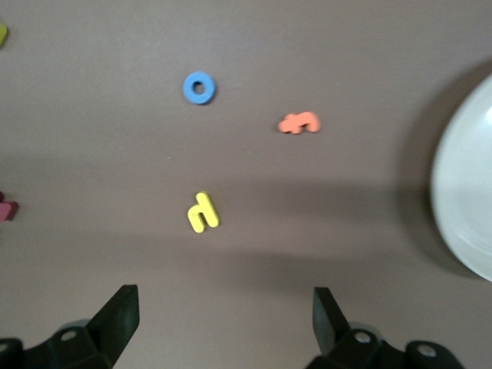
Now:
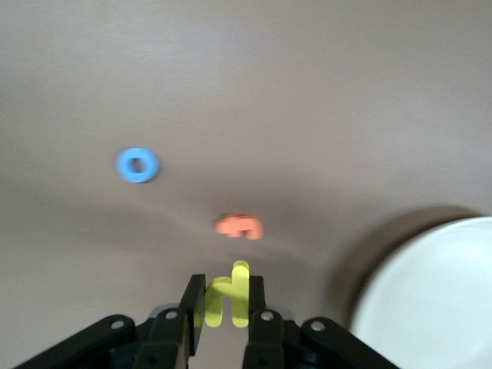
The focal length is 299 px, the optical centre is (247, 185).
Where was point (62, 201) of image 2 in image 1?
[147, 136]
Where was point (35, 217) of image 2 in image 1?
[130, 155]
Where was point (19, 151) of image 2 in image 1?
[108, 102]
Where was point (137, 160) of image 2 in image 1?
[199, 82]
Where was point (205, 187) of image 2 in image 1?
[261, 93]
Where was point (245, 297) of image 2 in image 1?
moved
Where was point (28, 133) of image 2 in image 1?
[111, 85]
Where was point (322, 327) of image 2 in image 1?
on the gripper
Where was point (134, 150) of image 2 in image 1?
[194, 74]
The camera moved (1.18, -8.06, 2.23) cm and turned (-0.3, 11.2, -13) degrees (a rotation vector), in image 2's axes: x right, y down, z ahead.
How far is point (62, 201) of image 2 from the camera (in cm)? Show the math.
Same point in image 1: (147, 136)
Lens distortion: small
Without the rotation = (147, 136) rotated by (0.3, -11.2, 13) degrees = (93, 100)
Shift in y = 100 − 201 = -101 px
Pixels from centre = 100 − 185 = -85 px
Depth = (focal length × move down − pixels from centre × move ahead) ÷ shift = (299 × (-8.06) − (-85) × 2.23) ÷ (-101) = (-2409.94 − (-189.55)) ÷ (-101) = -2220.39 ÷ (-101) = 22.0 cm
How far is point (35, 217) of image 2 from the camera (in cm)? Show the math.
Same point in image 1: (130, 155)
Lens distortion: small
Without the rotation = (130, 155) rotated by (0.3, -11.2, 13) degrees = (68, 115)
Shift in y = 115 − 217 = -102 px
Pixels from centre = 115 − 185 = -70 px
Depth = (focal length × move down − pixels from centre × move ahead) ÷ shift = (299 × (-8.06) − (-70) × 2.23) ÷ (-102) = (-2409.94 − (-156.1)) ÷ (-102) = -2253.84 ÷ (-102) = 22.1 cm
